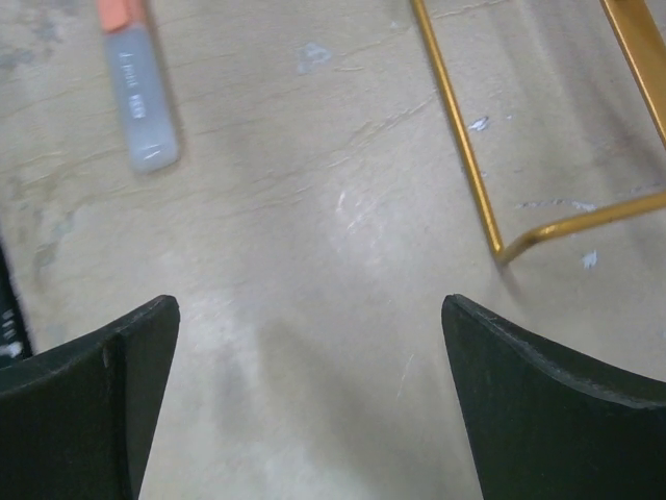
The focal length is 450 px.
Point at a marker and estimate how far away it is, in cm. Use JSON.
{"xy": [145, 115], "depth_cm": 21.0}
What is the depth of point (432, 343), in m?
0.18
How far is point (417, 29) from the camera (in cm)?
20.9
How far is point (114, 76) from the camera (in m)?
0.22
